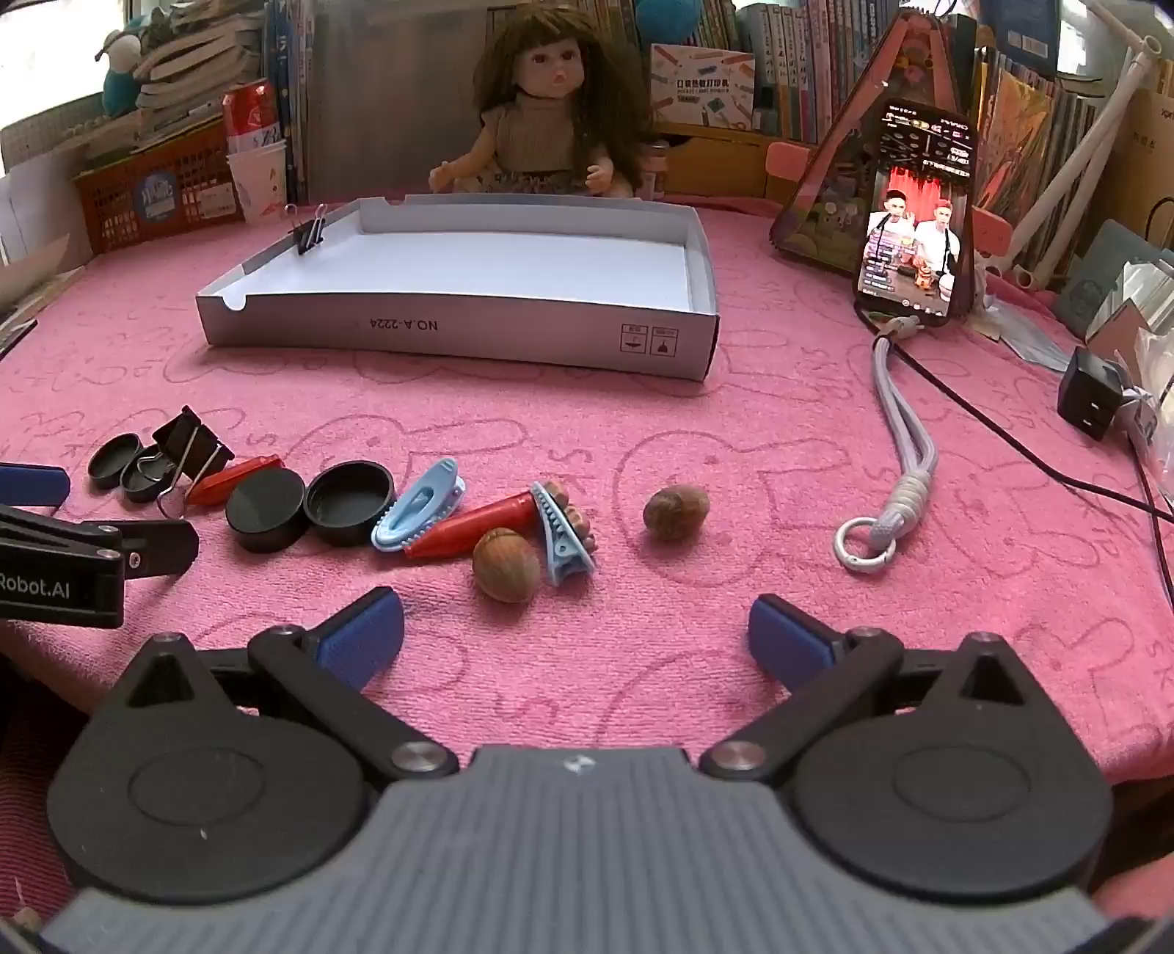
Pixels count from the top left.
Would a computed width ratio of the acorn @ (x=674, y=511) over the paper cup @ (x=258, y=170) above one be a mistake?
Answer: Yes.
Which would use up more space in a suitcase: the paper cup or the acorn?
Answer: The paper cup.
To widen the gap between the red tube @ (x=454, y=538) and the paper cup by nudging only the paper cup, which side of the paper cup do you touch, right or left, in the camera's view?
Answer: Right.
To start with the leftmost of the two items in the image, which should the arm pick up, the paper cup or the acorn?
Answer: The paper cup.
A sideways reach starts at the acorn and ends at the red tube. Which image direction is that, left or right?
Answer: Left.
To make 'the red tube is ___ the camera than the paper cup' false, which would you put in the blank, farther from or closer to?
Answer: Farther from.
